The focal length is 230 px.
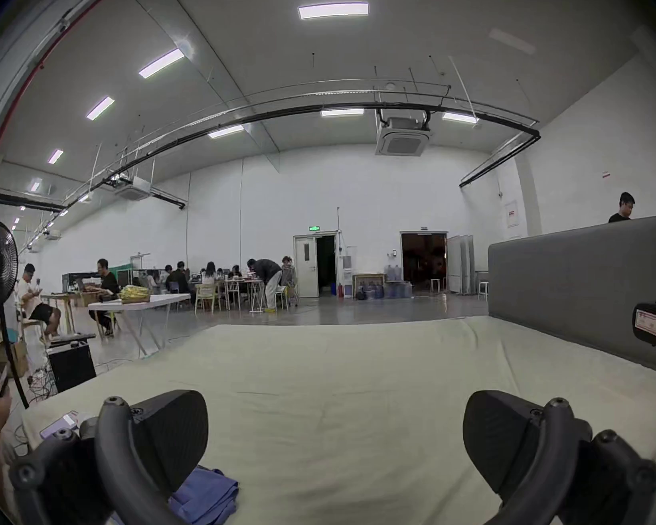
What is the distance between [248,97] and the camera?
457.4cm

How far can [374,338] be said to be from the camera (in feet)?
3.666

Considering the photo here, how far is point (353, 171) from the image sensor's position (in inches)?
292.79

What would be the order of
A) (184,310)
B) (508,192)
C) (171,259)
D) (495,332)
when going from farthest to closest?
1. (171,259)
2. (508,192)
3. (184,310)
4. (495,332)

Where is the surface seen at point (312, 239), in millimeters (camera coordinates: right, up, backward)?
(-523, 765, -7513)

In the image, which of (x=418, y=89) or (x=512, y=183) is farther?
(x=512, y=183)

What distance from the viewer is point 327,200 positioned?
7491mm

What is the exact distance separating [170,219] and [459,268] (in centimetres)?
1095.6

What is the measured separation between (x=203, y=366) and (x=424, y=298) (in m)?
6.283

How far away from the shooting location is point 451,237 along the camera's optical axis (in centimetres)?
656.5

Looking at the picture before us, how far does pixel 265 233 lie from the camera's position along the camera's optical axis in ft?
25.085

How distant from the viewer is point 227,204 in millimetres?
7814

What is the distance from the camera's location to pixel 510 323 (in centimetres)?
104.3

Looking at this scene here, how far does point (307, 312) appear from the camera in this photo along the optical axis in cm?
490.9

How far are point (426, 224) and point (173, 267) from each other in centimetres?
975.0

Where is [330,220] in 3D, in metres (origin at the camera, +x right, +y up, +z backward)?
(0.096, 1.413, -7.461)

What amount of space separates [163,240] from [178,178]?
274.1 centimetres

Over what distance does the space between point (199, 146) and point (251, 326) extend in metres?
7.727

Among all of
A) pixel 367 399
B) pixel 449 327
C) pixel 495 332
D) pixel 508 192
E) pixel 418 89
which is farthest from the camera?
pixel 508 192

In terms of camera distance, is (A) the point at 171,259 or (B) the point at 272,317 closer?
(B) the point at 272,317

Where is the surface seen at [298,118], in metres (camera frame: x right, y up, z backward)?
(-0.874, 4.281, -5.870)

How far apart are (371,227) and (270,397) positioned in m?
7.125

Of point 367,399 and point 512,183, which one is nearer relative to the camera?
point 367,399
